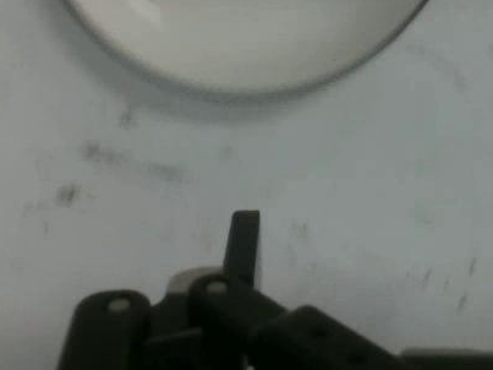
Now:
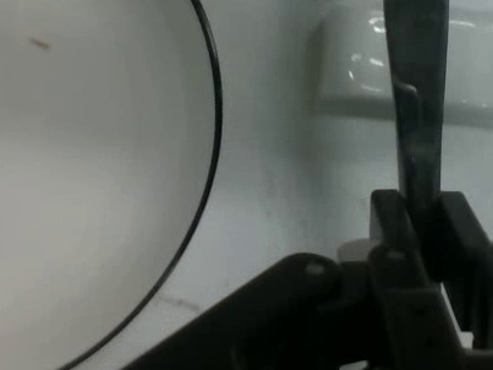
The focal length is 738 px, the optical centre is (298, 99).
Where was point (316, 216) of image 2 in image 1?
out of view
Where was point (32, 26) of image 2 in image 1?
out of view
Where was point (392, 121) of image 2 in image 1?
out of view
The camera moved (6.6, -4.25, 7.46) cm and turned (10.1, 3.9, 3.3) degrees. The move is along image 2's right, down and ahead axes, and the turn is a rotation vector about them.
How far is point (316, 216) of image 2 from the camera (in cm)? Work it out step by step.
Same point in image 1: out of view, so can't triangulate
Depth by eye ~ 25.3 cm
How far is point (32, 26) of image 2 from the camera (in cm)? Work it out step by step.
Same point in image 1: out of view, so can't triangulate
Depth by eye ~ 25.4 cm
